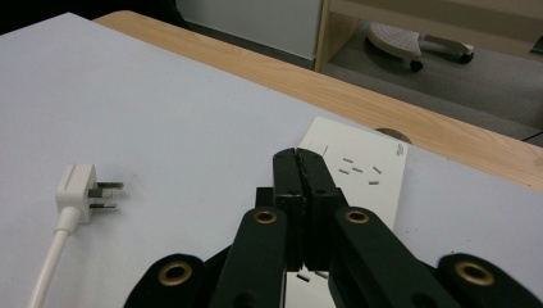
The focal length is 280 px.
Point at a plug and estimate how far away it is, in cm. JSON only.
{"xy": [83, 193], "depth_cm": 18.8}
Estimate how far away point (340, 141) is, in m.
0.239
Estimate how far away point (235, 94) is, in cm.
32.3
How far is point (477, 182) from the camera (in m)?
0.243
